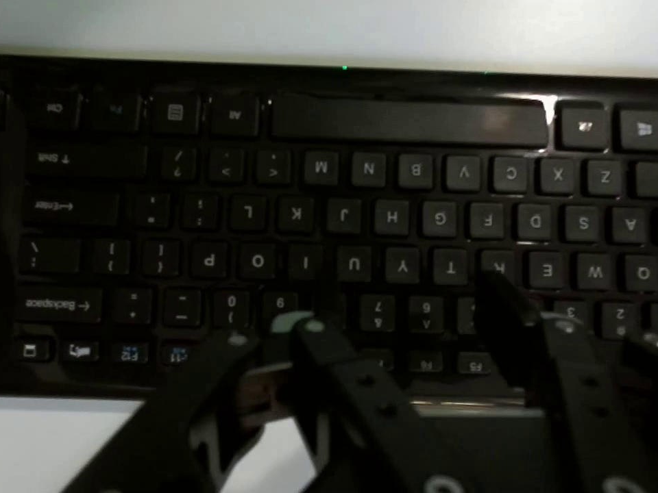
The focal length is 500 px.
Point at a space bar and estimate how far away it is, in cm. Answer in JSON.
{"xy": [409, 122], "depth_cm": 20.1}
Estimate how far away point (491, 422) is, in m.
0.094
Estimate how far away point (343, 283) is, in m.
0.196
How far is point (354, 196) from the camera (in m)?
0.200
